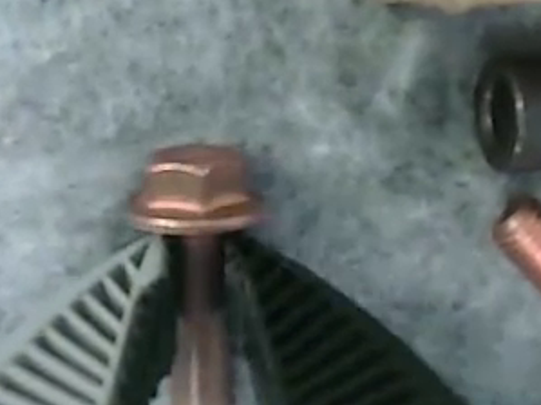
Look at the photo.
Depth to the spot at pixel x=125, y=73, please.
5.0 in
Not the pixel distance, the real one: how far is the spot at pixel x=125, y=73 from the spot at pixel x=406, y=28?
1.8 in
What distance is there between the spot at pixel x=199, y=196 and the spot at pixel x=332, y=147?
1.0 in
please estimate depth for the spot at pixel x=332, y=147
5.1 in
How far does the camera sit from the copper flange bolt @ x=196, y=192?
4.6 in
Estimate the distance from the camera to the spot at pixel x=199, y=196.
4.6 in
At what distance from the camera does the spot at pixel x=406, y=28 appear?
5.1 in
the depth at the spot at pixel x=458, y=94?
5.1 in
